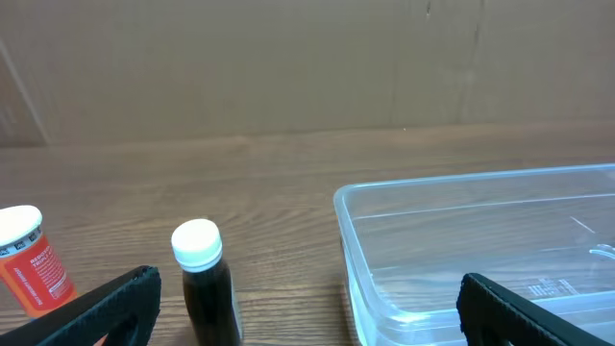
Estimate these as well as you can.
Measure the gap from the fingertips to the white cap at pixel x=195, y=238. Spell it out.
twelve centimetres
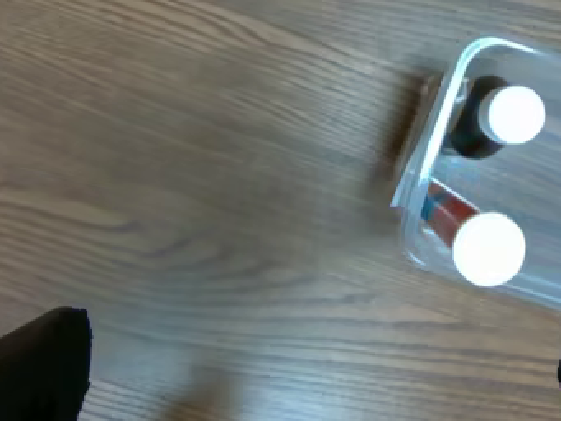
Measure the gap from the fingertips to the white cap at pixel x=489, y=247. Spell it out.
seventeen centimetres
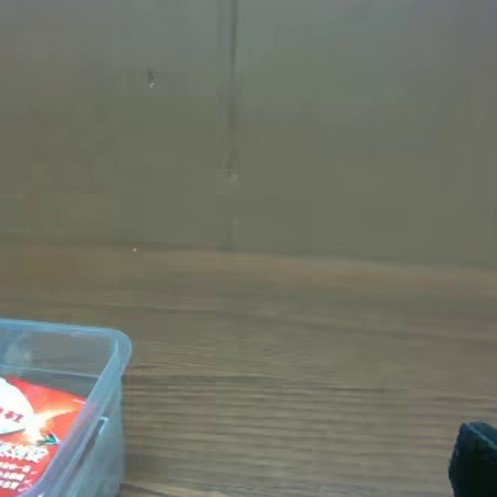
Measure the gap from the fingertips to the red packet at pixel x=23, y=413. Spell it out.
twenty centimetres
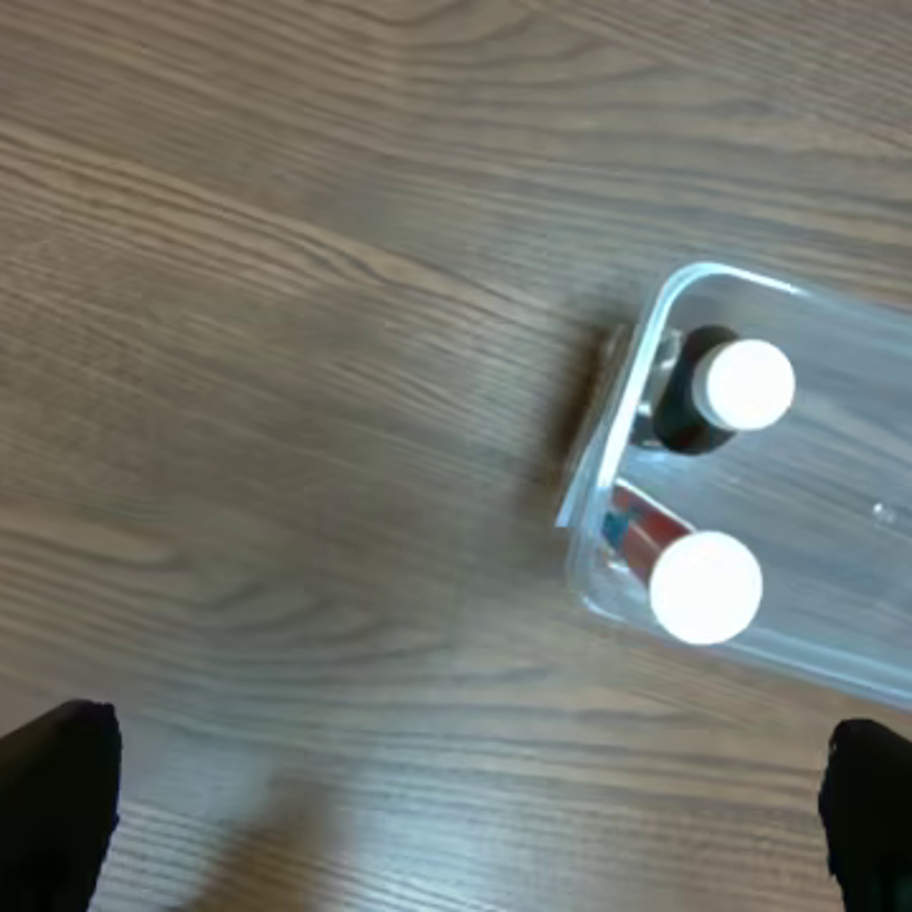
Measure the gap from the fingertips to the white cap at pixel x=705, y=591. Spell it out.
seventeen centimetres
